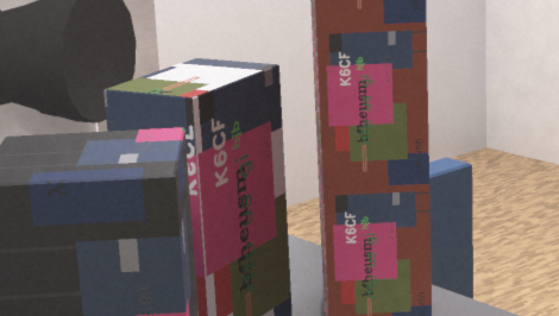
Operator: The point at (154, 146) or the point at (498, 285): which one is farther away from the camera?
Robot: the point at (498, 285)
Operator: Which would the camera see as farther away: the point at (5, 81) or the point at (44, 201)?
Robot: the point at (5, 81)
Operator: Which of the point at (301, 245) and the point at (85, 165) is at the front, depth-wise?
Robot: the point at (85, 165)
